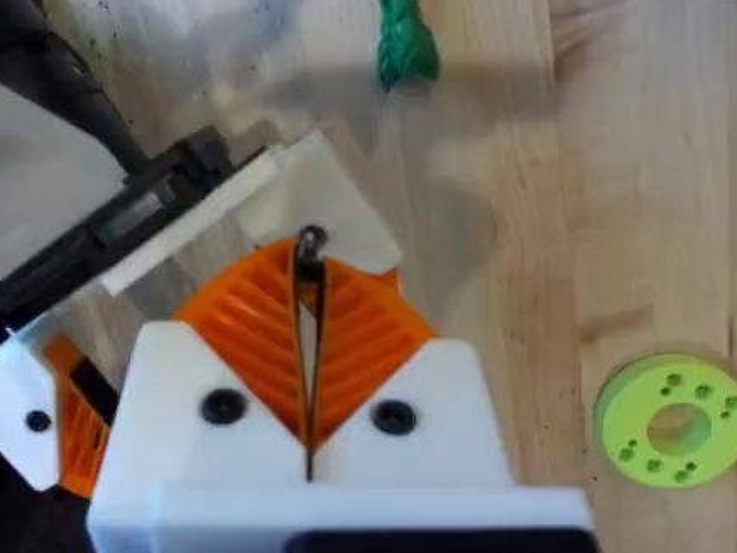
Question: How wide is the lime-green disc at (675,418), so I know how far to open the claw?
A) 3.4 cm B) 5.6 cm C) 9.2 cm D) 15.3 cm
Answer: C

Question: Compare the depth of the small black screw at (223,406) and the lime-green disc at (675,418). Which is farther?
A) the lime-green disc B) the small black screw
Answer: A

